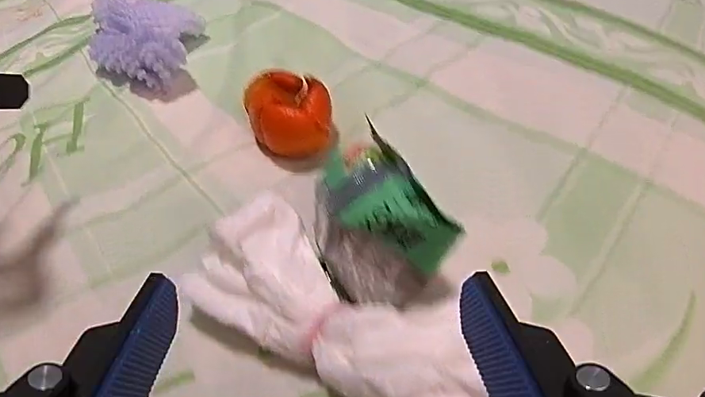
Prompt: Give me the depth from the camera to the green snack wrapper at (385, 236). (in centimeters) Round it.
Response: 19 cm

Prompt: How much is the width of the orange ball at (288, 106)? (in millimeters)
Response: 54 mm

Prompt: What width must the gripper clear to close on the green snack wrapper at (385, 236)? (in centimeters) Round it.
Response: 7 cm

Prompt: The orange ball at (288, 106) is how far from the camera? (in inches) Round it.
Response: 11 in

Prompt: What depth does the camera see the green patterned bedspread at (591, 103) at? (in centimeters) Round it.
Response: 29 cm

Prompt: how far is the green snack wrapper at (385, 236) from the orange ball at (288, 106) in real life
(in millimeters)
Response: 125 mm

